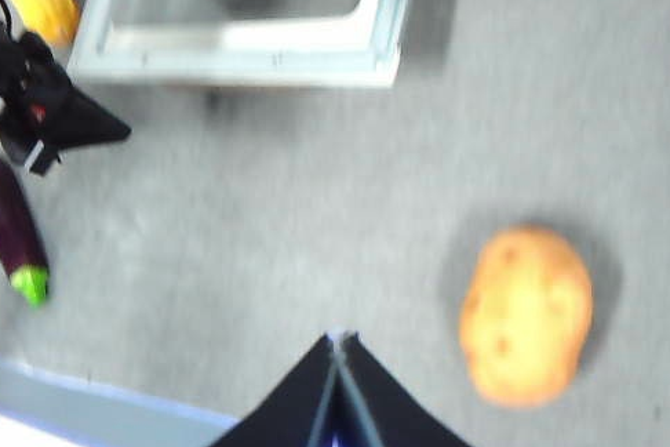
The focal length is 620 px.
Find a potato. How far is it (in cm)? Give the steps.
Location: (528, 312)
Edge pixels: (498, 403), (553, 231)
Apparent size = √((553 − 498)² + (403 − 231)²) = 181 px
True size ≈ 9.6 cm
Distance from the camera = focal length × true size / apparent size = 620 × 9.6 / 181 = 32.9 cm
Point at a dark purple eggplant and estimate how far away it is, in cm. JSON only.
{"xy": [4, 225], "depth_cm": 53.8}
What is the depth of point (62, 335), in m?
0.53
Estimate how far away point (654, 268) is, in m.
0.34
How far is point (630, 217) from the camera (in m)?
0.35
